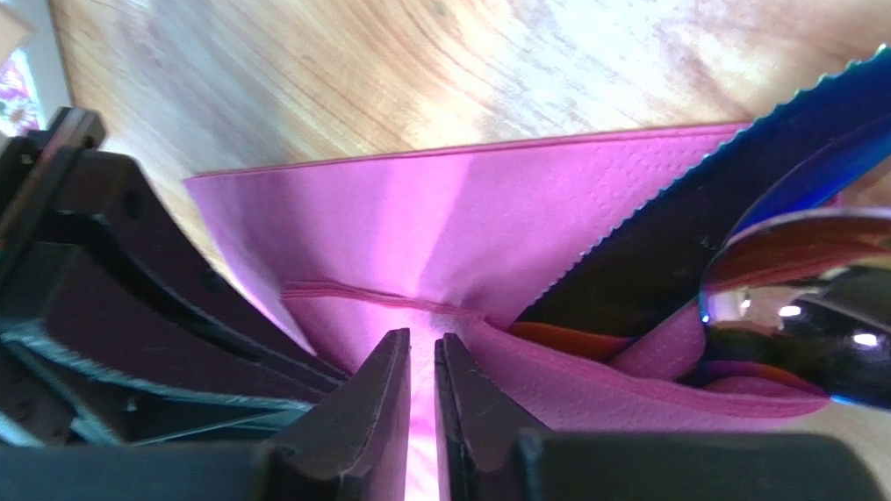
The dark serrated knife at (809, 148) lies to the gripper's right.
